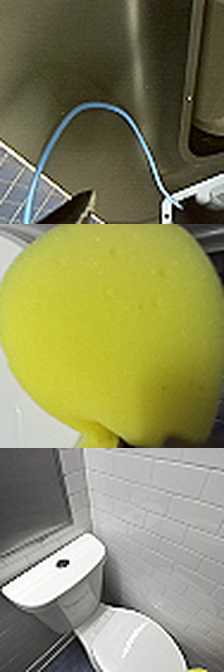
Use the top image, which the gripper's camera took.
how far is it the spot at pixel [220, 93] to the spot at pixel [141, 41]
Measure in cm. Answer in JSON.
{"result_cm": 7.8}
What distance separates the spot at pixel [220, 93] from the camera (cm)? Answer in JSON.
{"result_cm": 16.6}
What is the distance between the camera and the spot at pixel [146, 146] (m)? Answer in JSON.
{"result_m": 0.213}
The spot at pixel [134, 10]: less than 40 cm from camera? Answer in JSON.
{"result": true}
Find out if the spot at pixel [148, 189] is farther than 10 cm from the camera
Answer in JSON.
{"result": true}
